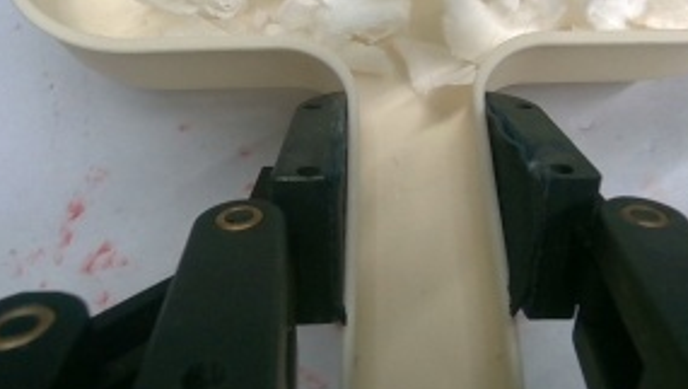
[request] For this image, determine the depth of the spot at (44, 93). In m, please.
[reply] approx. 0.143 meters
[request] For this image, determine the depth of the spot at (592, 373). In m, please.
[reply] approx. 0.069 meters
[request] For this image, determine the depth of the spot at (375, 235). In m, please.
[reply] approx. 0.094 meters
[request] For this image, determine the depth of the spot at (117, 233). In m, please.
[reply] approx. 0.134 meters
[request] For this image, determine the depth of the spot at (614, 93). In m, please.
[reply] approx. 0.132 meters
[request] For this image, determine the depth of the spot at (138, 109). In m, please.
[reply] approx. 0.140 meters
